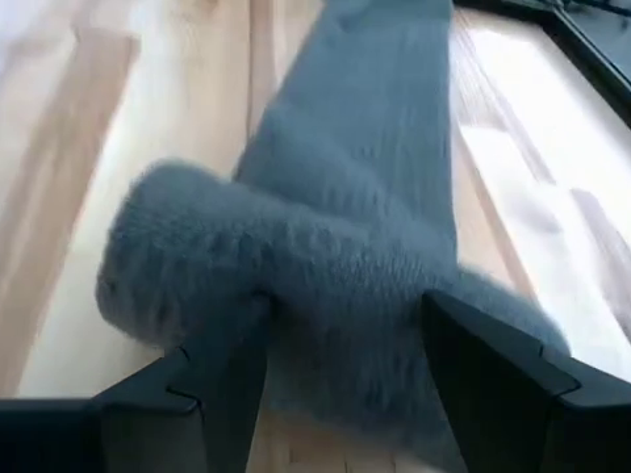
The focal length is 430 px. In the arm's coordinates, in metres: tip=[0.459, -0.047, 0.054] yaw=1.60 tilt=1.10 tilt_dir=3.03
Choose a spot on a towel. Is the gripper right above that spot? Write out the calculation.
Towel: pixel (325, 302)
Where the gripper would land: (352, 310)
Error right in the image ≈ -0.008 m
Error up in the image ≈ 0.000 m
Image right, in the arm's axes = (cos(yaw), sin(yaw)) = (cos(1.60), sin(1.60)) = (-0.029, 1.000)
Image up, in the arm's axes = (-sin(yaw), cos(yaw)) = (-1.000, -0.029)
Move = error right × image right + error up × image up = -0.008 × (-0.029, 1.000) + 0.000 × (-1.000, -0.029) = (0.000, -0.008) m
Goal = tip + move = (0.459, -0.047) + (0.000, -0.008) = (0.459, -0.055) m
Length of the move = √(0.000² + (-0.008)²) = 0.008 m
Lined up (within 0.02 m)? 0.008 < 0.02, so yes
